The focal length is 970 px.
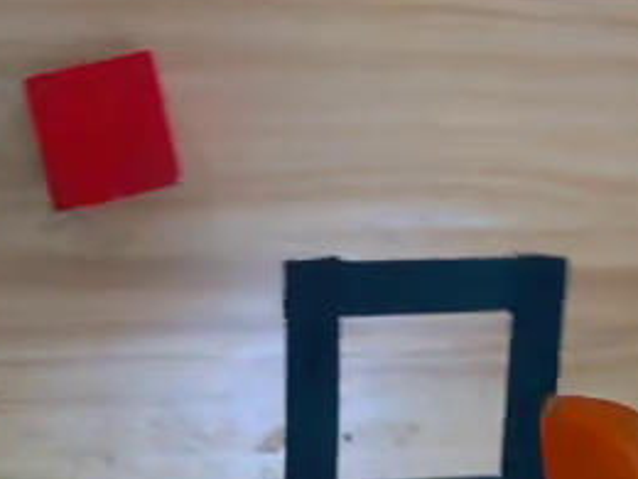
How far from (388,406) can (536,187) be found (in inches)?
3.65

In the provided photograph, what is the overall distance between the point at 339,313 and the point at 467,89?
8.8 centimetres

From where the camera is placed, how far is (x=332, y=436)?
0.352m

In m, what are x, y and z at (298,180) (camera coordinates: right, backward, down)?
(-0.008, -0.342, -0.020)

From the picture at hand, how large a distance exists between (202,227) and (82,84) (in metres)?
0.071

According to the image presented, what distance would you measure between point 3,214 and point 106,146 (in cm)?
5.9

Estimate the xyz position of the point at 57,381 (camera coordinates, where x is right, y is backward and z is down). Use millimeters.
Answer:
(-92, -332, 50)

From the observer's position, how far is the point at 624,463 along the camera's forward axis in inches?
4.57

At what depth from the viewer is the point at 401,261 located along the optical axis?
0.351m

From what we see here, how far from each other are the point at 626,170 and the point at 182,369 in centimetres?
17.2

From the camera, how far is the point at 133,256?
33.3 cm

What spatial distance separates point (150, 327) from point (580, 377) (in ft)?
0.523

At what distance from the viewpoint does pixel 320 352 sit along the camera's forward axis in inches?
13.71

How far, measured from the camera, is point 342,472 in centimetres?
35.4

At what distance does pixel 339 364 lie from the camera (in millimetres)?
350

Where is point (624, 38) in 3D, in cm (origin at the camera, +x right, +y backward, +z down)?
(10.3, -35.8, -6.7)

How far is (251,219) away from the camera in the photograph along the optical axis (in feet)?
1.114

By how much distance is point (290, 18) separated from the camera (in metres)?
0.337
